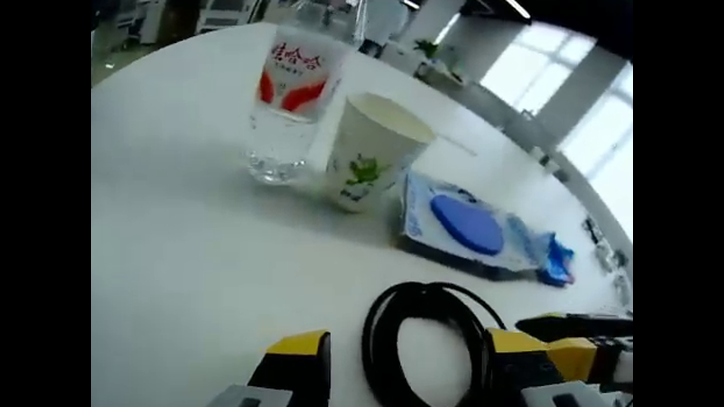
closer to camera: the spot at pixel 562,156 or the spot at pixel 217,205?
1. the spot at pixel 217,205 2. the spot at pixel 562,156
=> 1
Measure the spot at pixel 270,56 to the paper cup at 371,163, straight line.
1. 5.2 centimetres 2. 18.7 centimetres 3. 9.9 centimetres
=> 3
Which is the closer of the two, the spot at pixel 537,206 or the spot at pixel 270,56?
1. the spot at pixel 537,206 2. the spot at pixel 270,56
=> 2
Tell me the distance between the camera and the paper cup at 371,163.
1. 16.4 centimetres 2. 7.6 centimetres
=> 1
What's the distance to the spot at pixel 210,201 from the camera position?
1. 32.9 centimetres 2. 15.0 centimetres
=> 2
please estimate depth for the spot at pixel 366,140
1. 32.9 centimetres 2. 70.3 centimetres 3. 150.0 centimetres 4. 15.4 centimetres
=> 4
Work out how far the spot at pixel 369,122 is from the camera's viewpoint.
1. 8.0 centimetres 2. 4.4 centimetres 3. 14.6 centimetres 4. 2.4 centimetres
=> 3
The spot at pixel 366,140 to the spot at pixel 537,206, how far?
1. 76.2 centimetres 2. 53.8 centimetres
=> 2
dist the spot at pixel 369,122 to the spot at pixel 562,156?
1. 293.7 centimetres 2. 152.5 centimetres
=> 1
